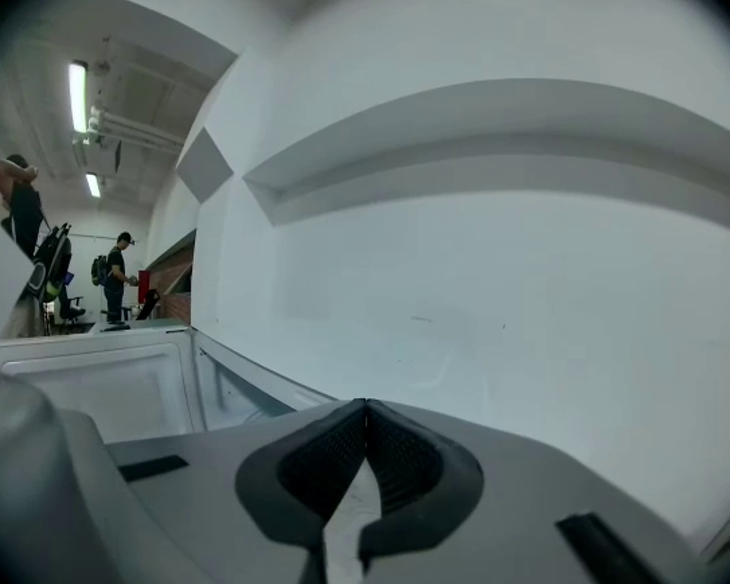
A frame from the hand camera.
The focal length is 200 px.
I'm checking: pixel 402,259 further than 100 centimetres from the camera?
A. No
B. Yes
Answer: A
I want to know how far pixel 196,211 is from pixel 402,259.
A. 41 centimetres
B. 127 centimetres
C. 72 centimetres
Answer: B
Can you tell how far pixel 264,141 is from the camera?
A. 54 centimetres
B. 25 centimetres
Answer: A
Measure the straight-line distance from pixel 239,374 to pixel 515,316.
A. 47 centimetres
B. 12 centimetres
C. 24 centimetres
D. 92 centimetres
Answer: A
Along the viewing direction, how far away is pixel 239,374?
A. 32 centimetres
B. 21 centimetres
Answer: B
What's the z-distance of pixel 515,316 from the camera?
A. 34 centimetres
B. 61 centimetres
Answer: A
